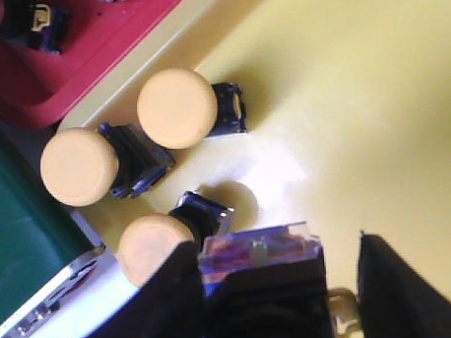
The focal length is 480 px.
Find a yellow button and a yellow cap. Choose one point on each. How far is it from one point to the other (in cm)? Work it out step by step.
Yellow button: at (151, 238), depth ≈ 23.0 cm
Yellow cap: at (176, 103), depth ≈ 22.7 cm
Offset across the image ≈ 6.5 cm
Depth offset = 23.0 - 22.7 = 0.3 cm
Distance = √(offset across the image² + depth offset²) = √(6.5² + 0.3²) = 6.5 cm
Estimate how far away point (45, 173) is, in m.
0.239
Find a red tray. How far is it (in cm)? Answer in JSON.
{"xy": [30, 87], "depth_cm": 31.5}
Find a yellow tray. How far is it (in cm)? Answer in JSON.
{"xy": [411, 56], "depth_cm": 28.3}
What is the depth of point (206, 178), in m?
0.306
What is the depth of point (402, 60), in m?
0.284
